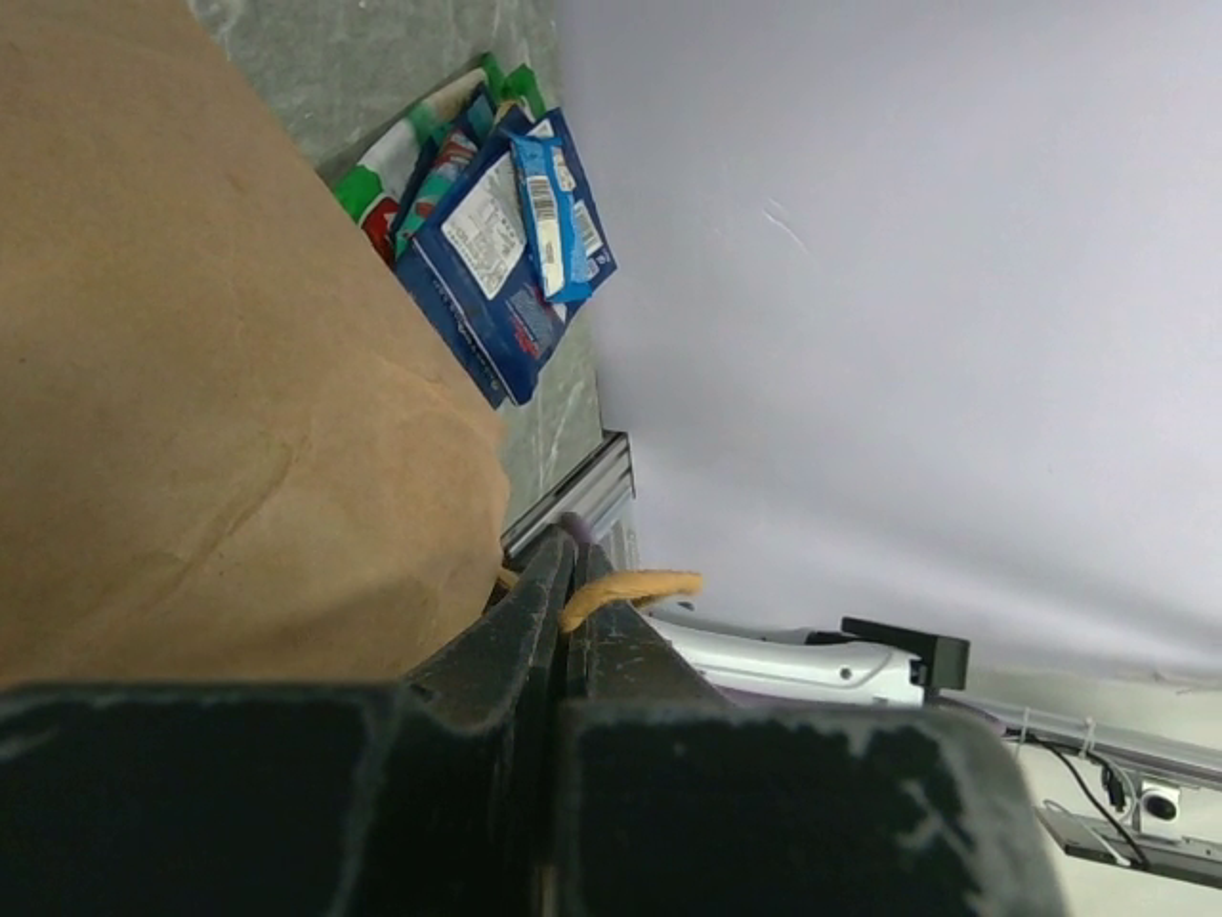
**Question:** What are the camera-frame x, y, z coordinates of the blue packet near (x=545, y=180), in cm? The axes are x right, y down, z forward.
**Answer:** (-4.6, -20.3, 53.4)

